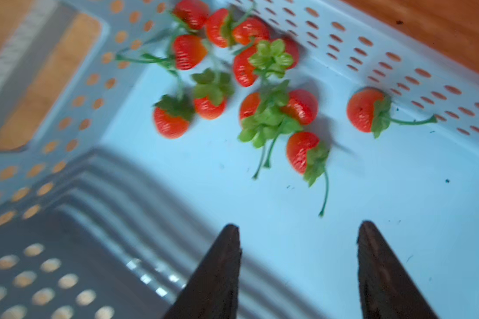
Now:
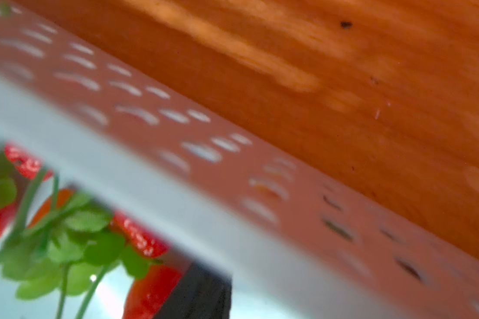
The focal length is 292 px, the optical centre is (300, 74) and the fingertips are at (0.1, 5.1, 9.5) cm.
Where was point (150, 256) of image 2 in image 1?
[307, 125]
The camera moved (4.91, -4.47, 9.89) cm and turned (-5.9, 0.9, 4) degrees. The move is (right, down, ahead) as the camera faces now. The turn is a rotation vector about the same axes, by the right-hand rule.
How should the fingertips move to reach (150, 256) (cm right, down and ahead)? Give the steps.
In image 1: (307, 125)
Lens distortion: small
With the camera's turn undone = (307, 125) rotated by (5.9, -0.9, -4) degrees = (305, 94)
Parallax in y = 94 - 256 = -162 px
Pixels from centre = 94 - 74 = 20 px
Depth = (focal length × move down - pixels from centre × move ahead) / parallax = (292 × (-4.47) - 20 × 9.89) / (-162) = (-1305.24 - 197.8) / (-162) = -1503.04 / (-162) = 9.3 cm
Right of the camera ≈ -4.8 cm
Down from the camera ≈ 5.5 cm
From the fingertips = (right, down, depth) - fingertips = (-4.8, 5.5, 9.3) - (0.1, 5.1, 9.5) = (-4.9, 0.4, -0.2) cm
Is that point where the fingertips would close? maybe
